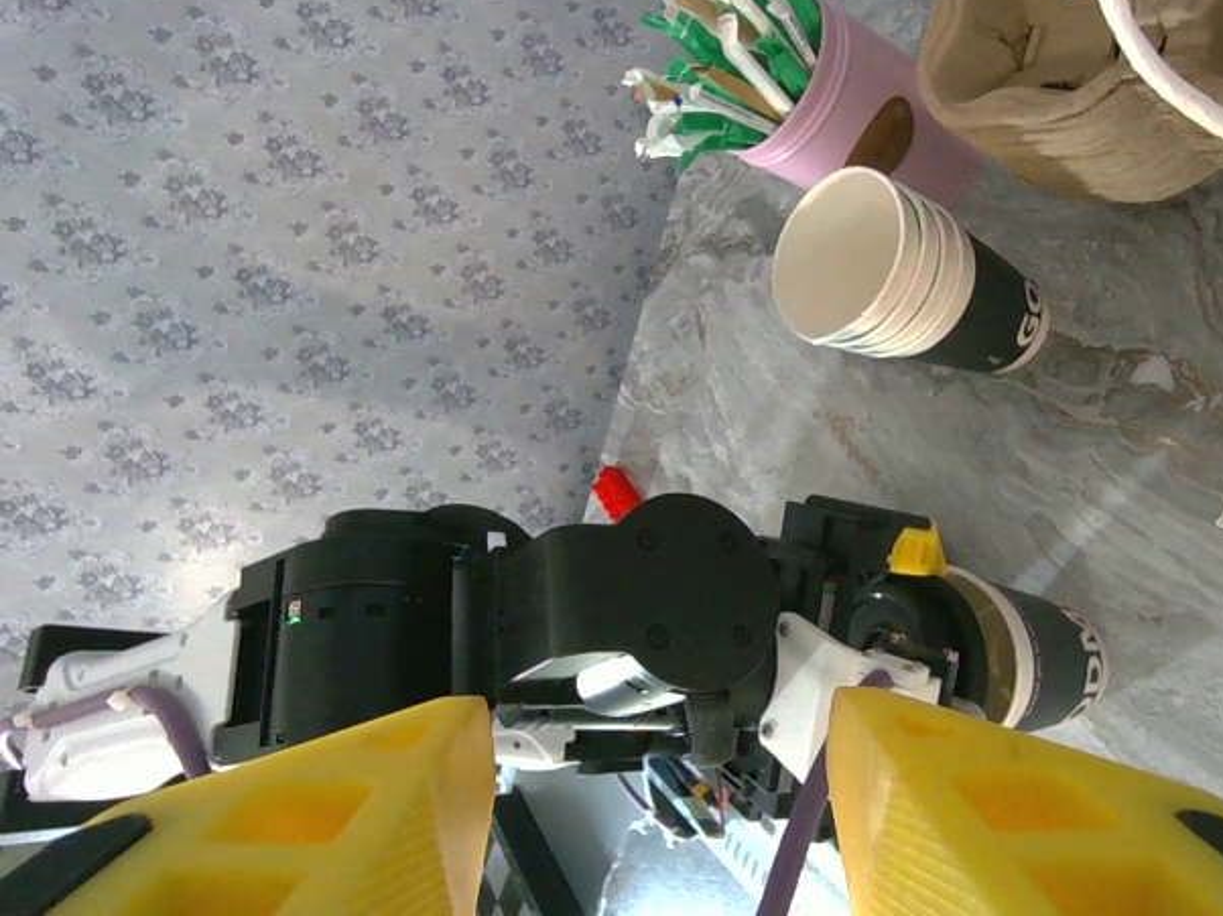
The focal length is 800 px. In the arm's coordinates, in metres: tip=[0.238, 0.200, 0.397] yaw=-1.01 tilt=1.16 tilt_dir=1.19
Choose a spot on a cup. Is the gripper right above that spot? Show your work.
Cup: at (878, 275)
Going straight down, the gripper lands: right of the image
Offset right in the image ≈ -0.126 m
Offset up in the image ≈ 0.219 m
Image right, in the arm's axes = (cos(yaw), sin(yaw)) = (cos(-1.01), sin(-1.01)) = (0.532, -0.847)
Image up, in the arm's axes = (-sin(yaw), cos(yaw)) = (0.847, 0.532)
Move = offset right * image right + offset up * image up = -0.126 * (0.532, -0.847) + 0.219 * (0.847, 0.532) = (0.118, 0.223) m
Target = tip + move = (0.238, 0.200) + (0.118, 0.223) = (0.356, 0.423) m
Distance to move = sqrt(0.118^2 + 0.223^2) = 0.252 m
Lined up (within 0.02 m)? 0.252 >= 0.02, so no
